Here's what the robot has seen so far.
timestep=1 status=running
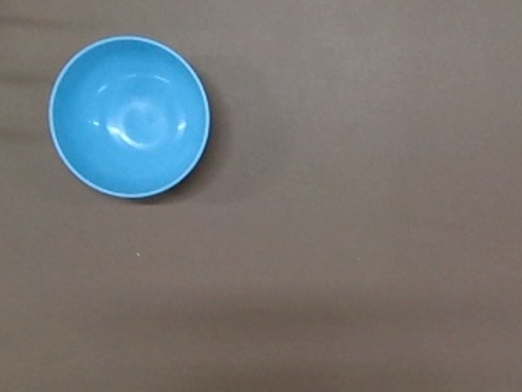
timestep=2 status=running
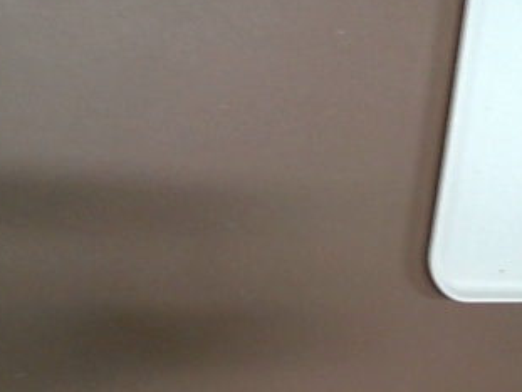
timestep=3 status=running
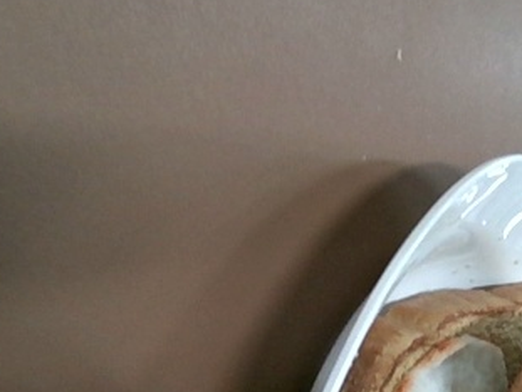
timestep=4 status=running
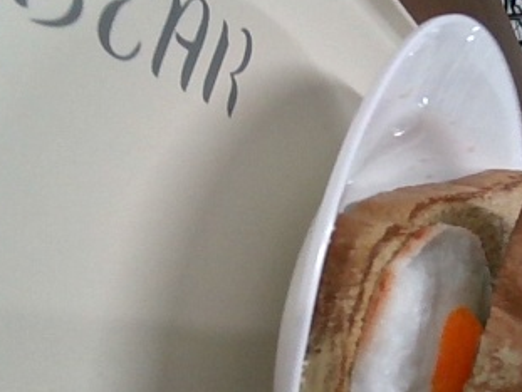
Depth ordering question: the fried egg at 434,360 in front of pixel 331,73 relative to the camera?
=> Yes
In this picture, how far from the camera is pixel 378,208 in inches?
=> Roughly 7.4 inches
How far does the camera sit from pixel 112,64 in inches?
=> Roughly 6.3 inches
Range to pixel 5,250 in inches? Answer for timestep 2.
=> Roughly 14.3 inches
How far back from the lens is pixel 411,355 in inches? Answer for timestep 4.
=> Roughly 6.9 inches
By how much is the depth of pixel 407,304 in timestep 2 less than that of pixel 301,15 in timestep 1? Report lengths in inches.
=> 6.3 inches
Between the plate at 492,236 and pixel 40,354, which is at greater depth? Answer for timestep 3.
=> The plate at 492,236
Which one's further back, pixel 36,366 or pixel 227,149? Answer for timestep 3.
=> Pixel 227,149
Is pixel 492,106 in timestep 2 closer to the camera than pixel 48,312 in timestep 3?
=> No
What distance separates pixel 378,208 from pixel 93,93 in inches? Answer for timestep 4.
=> Roughly 3.3 inches
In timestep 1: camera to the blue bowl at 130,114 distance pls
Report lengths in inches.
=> Roughly 23.6 inches
